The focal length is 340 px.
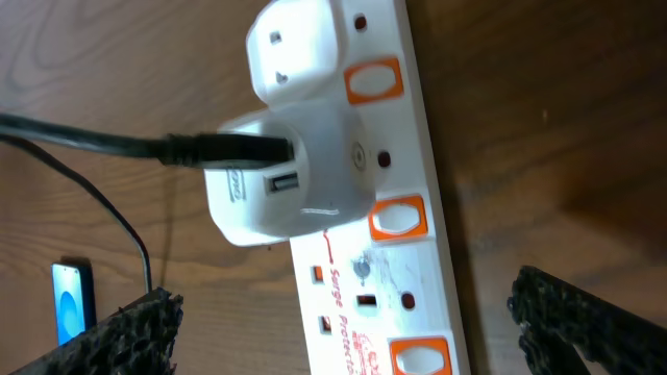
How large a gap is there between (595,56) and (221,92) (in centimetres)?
19.3

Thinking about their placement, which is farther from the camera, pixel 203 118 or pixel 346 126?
pixel 203 118

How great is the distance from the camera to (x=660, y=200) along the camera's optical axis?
0.11m

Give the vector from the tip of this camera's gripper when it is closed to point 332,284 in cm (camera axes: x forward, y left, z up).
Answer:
(5.2, -0.1, -0.8)

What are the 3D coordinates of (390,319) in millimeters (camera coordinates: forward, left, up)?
(134, -24, -53)

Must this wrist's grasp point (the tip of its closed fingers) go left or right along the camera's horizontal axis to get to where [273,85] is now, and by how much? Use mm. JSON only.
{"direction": "left", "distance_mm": 26}

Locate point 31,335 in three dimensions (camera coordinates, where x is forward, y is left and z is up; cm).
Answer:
(42.1, 37.5, -18.8)

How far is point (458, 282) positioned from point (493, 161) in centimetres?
5.3

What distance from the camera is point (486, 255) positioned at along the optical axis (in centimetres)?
13.8

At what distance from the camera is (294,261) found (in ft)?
0.52

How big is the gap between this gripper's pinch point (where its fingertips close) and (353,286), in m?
0.05

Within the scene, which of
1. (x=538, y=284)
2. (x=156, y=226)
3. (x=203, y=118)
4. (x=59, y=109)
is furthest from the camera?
(x=59, y=109)

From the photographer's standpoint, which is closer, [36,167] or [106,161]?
[106,161]

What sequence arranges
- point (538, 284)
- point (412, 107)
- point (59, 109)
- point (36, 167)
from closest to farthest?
point (538, 284)
point (412, 107)
point (59, 109)
point (36, 167)

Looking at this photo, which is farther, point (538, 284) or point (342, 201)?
point (342, 201)

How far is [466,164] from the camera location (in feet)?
0.46

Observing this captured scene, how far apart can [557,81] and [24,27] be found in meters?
0.53

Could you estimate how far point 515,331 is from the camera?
8.4 cm

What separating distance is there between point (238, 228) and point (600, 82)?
140 mm

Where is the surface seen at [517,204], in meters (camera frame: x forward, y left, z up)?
(0.132, -0.073, -0.007)

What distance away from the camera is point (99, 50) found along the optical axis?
0.30 meters

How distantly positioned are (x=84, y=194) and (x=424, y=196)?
340 mm

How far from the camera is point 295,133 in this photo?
111mm

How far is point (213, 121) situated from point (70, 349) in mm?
180

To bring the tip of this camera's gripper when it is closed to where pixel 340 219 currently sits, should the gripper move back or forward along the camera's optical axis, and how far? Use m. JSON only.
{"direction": "forward", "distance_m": 0.022}

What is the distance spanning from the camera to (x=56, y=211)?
36.5 cm

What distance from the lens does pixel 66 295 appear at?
1.115ft
